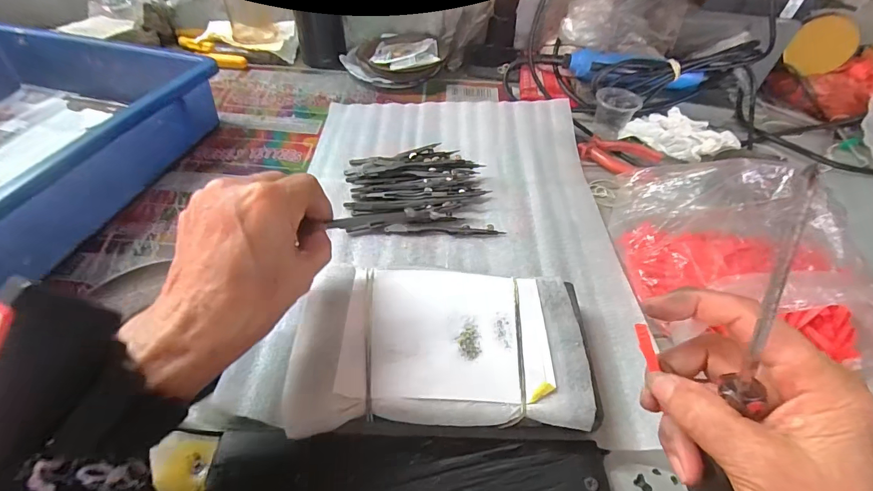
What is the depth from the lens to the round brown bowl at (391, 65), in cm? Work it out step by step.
Edges: (347, 71), (437, 40)
Physical size across the view ≈ 13.5 cm
Size in the image = √((437 - 347)² + (71 - 40)²) = 95 px
Focal length ≈ 410 px
Distance = focal length · physical size / size in the image = 410 · 13.5 / 95 = 58.3 cm
